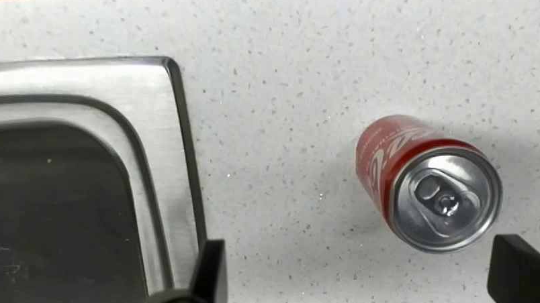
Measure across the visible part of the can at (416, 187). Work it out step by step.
Real size ~ 5.3 cm
Edges: (383, 214), (469, 144)
Apparent size = sqrt((469 - 383)**2 + (214 - 144)**2) = 111 px
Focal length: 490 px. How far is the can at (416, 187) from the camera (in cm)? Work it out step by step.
Depth = focal length * real size / apparent size = 490 * 5.3 / 111 = 23.4 cm
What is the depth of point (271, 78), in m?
0.333
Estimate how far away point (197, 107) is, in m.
0.338
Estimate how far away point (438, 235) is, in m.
0.243
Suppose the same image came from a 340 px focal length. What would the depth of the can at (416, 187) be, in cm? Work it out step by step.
Depth = focal length * real size / apparent size = 340 * 5.3 / 111 = 16.2 cm
